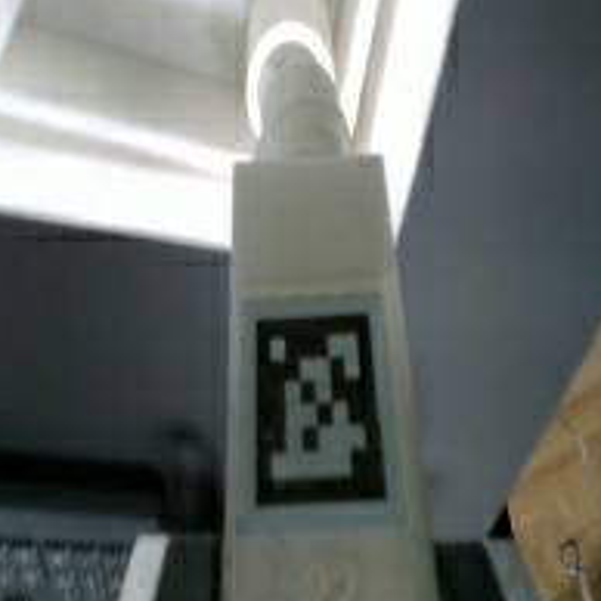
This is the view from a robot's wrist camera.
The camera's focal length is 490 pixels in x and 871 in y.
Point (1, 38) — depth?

Close to 17 centimetres.

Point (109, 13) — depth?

Close to 19 centimetres.

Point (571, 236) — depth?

Close to 26 centimetres.

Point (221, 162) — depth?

Close to 19 centimetres.

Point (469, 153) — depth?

Close to 23 centimetres.

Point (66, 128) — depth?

Close to 18 centimetres.

